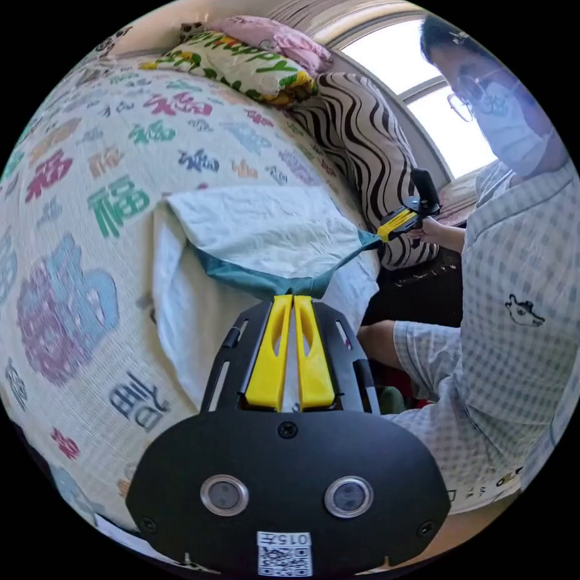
Input: The spot at pixel <156, 199> — depth? [cm] A rough figure will do. Reply in plain English.
Output: Looking through the camera, the spot at pixel <156, 199> is about 21 centimeters away.
Input: Give the 3D distance separating the spot at pixel <156, 199> and the spot at pixel <261, 172>. [cm] A rough figure will do. Reply in plain English.
Output: Going straight from the spot at pixel <156, 199> to the spot at pixel <261, 172> covers 25 centimeters.
Input: need distance the spot at pixel <358, 290> to the spot at pixel <345, 180>
[cm] A rough figure will do. Reply in plain English.
Output: As the crow flies, the spot at pixel <358, 290> to the spot at pixel <345, 180> is 66 centimeters.
Input: Depth reading at the spot at pixel <355, 264>? [cm] A rough figure will do. Reply in plain English.
Output: Seen from the camera, the spot at pixel <355, 264> lies at a depth of 51 centimeters.
